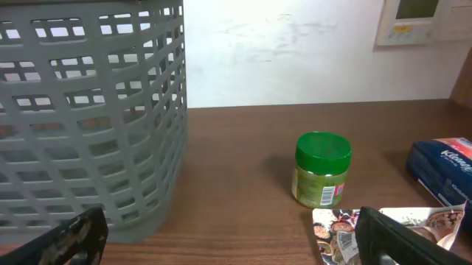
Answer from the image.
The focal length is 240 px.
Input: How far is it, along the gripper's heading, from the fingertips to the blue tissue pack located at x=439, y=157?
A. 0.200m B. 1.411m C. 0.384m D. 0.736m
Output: A. 0.200m
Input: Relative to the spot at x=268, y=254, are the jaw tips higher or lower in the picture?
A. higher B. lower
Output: A. higher
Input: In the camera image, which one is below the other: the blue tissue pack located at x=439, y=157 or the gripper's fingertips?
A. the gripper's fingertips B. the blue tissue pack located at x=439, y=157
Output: A. the gripper's fingertips
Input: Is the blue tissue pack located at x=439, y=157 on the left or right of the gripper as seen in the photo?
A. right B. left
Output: A. right
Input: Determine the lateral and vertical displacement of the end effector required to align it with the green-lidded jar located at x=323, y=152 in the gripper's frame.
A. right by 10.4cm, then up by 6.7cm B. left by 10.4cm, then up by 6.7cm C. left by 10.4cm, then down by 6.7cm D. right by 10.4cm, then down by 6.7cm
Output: D. right by 10.4cm, then down by 6.7cm
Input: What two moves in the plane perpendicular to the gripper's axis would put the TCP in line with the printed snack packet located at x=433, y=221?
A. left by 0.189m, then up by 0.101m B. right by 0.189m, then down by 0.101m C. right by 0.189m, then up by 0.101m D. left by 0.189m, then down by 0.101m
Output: B. right by 0.189m, then down by 0.101m
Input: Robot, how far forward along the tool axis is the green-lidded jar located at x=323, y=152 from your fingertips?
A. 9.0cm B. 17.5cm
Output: B. 17.5cm
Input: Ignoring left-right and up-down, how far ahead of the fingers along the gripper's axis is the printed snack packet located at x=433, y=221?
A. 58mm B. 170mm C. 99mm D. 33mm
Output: C. 99mm
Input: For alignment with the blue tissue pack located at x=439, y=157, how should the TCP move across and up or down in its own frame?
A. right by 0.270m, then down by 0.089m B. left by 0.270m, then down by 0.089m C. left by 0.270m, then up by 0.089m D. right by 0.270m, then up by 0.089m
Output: A. right by 0.270m, then down by 0.089m
